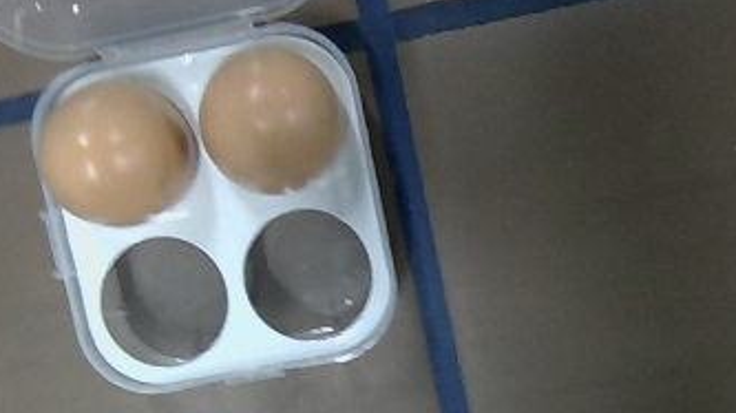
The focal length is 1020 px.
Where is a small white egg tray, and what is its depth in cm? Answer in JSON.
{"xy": [219, 215], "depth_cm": 31.3}
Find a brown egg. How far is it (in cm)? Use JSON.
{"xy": [272, 115], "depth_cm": 27.9}
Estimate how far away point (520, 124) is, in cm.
33.3
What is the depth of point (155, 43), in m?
0.32
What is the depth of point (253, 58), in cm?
28.4
